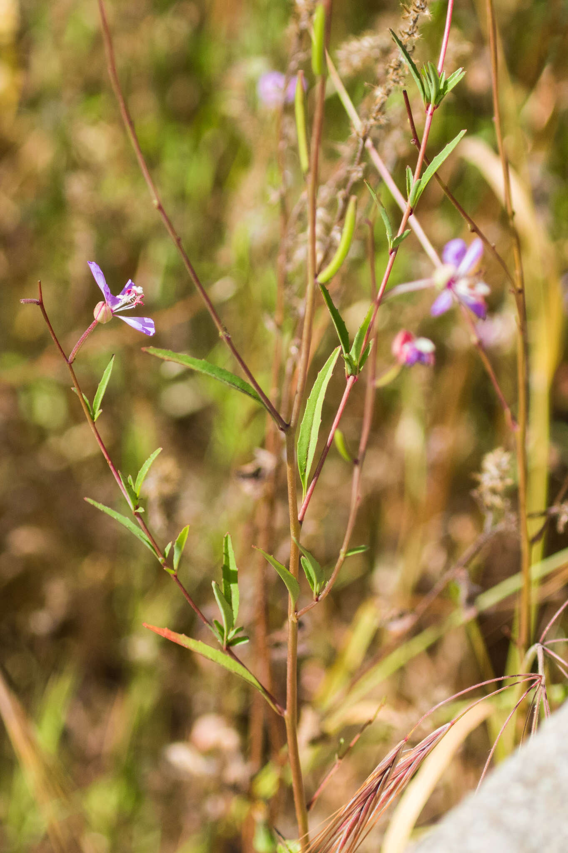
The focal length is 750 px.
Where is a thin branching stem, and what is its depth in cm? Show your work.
Location: (130, 500)
Edges: (27, 302), (276, 712)
Apparent size = sqrt((276 - 27)^2 + (712 - 302)^2) = 480 px
Physical size ≈ 9.0 cm
Distance = focal length * physical size / apparent size = 750 * 9.0 / 480 = 14.1 cm
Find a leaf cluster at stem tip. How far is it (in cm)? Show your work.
Location: (227, 599)
Edges: (227, 533), (228, 647)
Apparent size = sqrt((228 - 227)^2 + (647 - 533)^2) = 114 px
Physical size ≈ 2.2 cm
Distance = focal length * physical size / apparent size = 750 * 2.2 / 114 = 14.5 cm
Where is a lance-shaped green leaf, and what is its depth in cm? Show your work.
Location: (313, 420)
Edges: (305, 496), (335, 348)
Apparent size = sqrt((335 - 305)^2 + (496 - 348)^2) = 151 px
Physical size ≈ 2.7 cm
Distance = focal length * physical size / apparent size = 750 * 2.7 / 151 = 13.4 cm
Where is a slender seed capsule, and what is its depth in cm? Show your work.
Location: (301, 123)
Edges: (298, 71), (305, 173)
Apparent size = sqrt((305 - 298)^2 + (173 - 71)^2) = 102 px
Physical size ≈ 1.6 cm
Distance = focal length * physical size / apparent size = 750 * 1.6 / 102 = 11.8 cm
